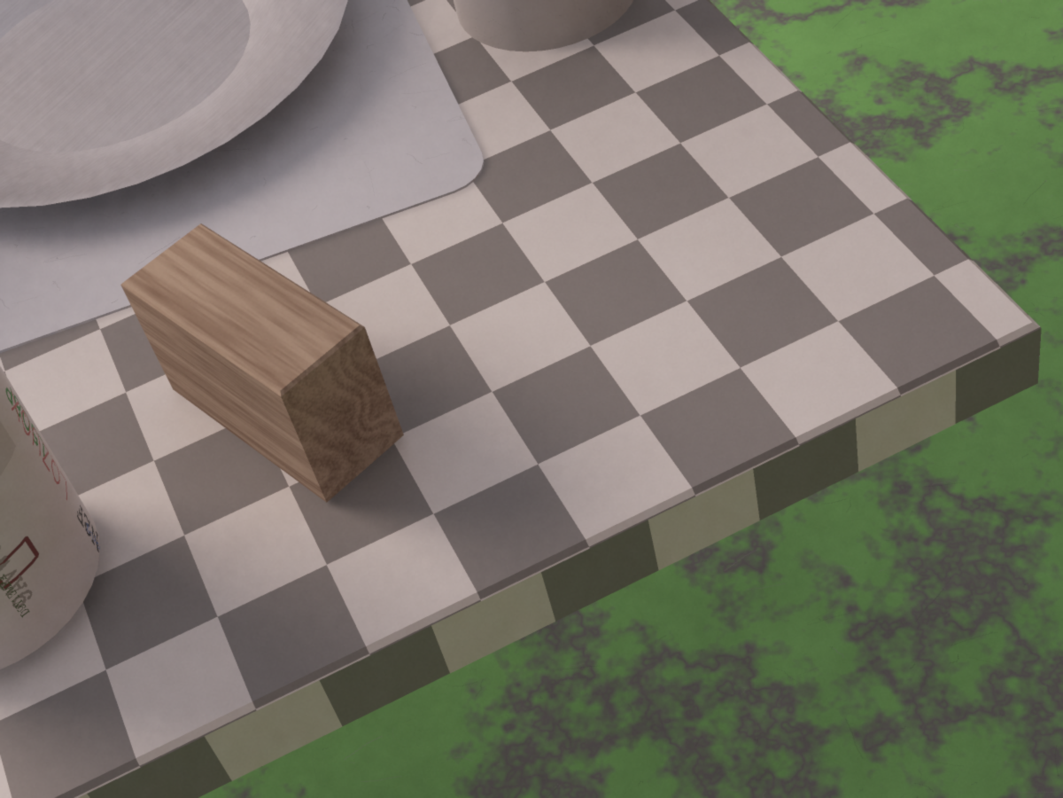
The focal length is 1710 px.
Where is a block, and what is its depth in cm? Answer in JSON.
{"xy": [266, 360], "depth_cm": 48.7}
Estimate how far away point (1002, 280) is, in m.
1.419
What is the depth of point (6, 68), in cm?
69.1
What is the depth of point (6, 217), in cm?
63.3
